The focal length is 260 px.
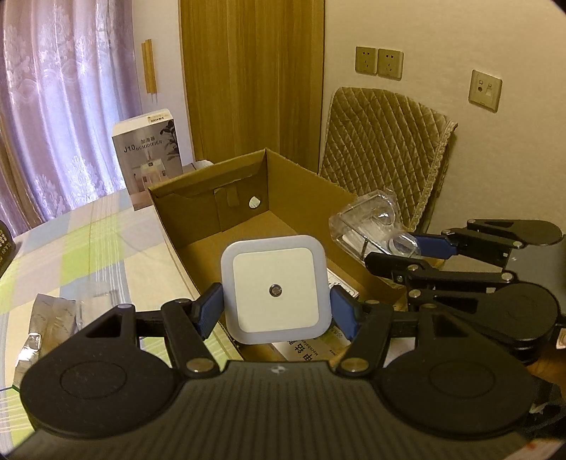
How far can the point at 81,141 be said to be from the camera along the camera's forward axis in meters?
1.056

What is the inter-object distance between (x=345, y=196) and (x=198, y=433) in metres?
0.315

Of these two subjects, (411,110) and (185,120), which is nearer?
(411,110)

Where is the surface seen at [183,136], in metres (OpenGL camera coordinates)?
(-0.283, 0.265, -0.718)

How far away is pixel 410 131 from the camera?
60.8 centimetres

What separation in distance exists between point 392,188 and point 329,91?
1.386ft

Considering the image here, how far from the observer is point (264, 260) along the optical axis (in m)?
0.154

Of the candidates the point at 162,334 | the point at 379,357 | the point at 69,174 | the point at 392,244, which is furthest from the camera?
the point at 69,174

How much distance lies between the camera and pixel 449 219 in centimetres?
67.3

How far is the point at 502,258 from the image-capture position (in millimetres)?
132

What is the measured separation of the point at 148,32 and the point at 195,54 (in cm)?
43.3

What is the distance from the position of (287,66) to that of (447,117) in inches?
19.66

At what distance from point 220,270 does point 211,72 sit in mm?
522

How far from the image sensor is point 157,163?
500 mm

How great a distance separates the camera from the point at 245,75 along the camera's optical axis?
66.0 centimetres

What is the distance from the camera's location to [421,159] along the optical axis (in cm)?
60.3

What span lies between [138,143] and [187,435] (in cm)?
53.4

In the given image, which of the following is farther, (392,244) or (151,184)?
(151,184)

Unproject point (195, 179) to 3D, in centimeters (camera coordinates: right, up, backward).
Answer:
(-12.6, 7.1, -38.5)

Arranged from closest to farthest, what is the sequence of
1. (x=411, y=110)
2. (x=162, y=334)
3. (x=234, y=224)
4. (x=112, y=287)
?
(x=162, y=334) < (x=112, y=287) < (x=234, y=224) < (x=411, y=110)

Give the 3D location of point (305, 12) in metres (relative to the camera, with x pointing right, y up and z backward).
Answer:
(0.087, 0.686, -0.641)

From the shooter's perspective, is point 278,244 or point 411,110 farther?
point 411,110

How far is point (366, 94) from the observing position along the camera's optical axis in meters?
0.686
